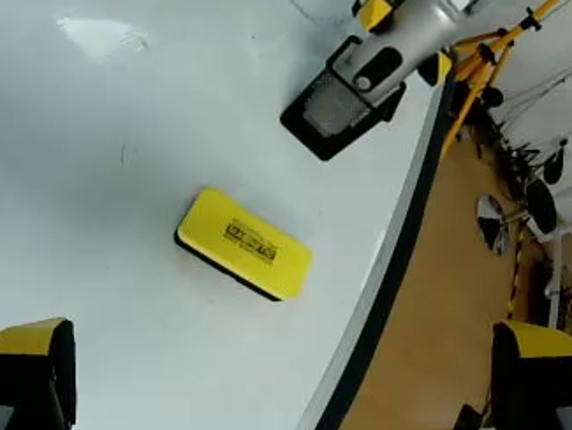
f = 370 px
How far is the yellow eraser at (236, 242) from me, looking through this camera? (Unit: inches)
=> 11.0
